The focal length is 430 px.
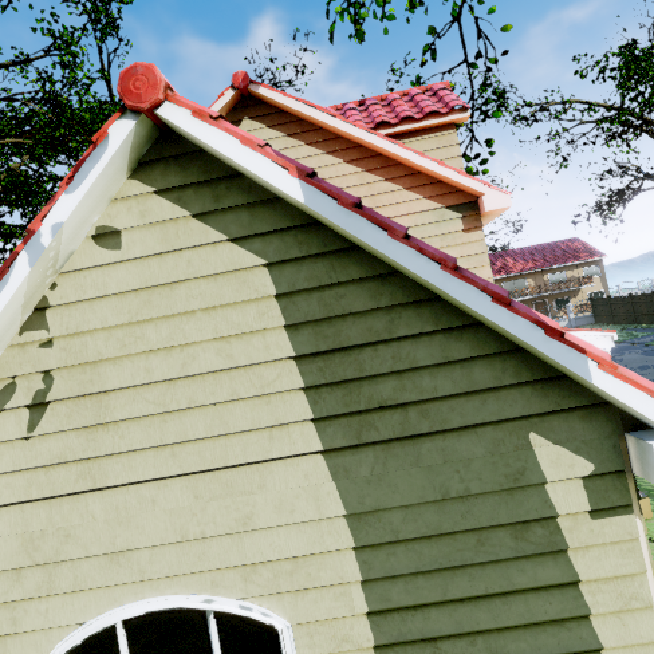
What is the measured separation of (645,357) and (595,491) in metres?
24.6

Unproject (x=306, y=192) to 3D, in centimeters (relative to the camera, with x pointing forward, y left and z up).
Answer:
(302, 15, 97)

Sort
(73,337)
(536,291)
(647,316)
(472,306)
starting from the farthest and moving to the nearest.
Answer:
(536,291) > (647,316) > (73,337) > (472,306)

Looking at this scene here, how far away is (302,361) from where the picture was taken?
3357 millimetres

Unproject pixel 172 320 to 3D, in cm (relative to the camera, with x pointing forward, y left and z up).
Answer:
(342, 123, 6)

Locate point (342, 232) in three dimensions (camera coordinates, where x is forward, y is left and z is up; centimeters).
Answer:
(318, -12, 71)

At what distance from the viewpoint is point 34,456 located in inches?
138

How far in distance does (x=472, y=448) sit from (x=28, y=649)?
3.83 metres

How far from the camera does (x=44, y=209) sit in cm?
315

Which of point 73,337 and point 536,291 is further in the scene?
point 536,291

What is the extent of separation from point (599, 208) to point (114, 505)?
55630mm

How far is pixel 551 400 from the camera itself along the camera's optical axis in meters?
3.23

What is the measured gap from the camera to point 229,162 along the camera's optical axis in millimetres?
3245

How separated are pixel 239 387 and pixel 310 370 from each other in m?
0.58

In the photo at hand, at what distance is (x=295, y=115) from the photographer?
8271 millimetres

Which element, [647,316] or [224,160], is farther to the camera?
[647,316]

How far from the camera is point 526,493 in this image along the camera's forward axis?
10.6ft

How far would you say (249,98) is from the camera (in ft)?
27.3

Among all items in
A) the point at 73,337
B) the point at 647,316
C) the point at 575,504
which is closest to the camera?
the point at 575,504

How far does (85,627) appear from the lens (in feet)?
11.4

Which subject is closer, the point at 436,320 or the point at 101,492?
the point at 436,320

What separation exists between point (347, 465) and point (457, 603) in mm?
1297

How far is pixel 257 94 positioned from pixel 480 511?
8039 millimetres
